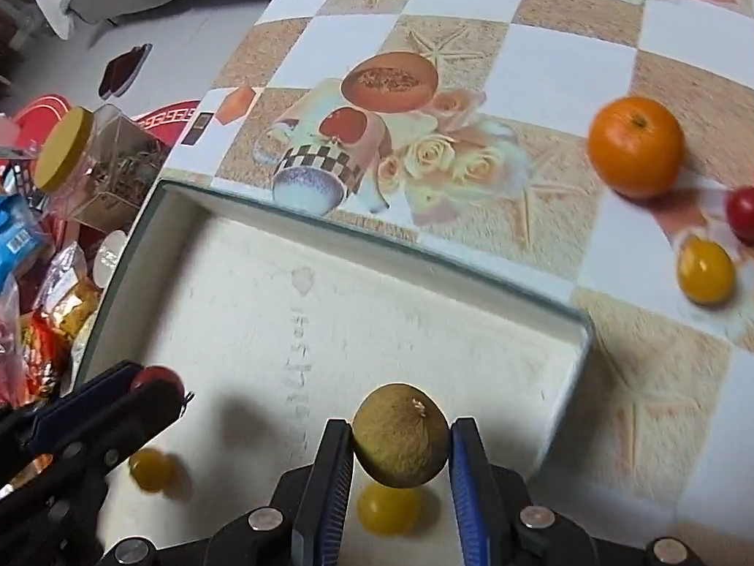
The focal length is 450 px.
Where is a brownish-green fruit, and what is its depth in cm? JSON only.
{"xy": [400, 445], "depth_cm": 10.8}
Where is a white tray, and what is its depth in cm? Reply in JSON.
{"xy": [234, 232], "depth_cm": 21.2}
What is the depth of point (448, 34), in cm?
20.0
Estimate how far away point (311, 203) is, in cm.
20.3
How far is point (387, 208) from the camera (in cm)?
18.8
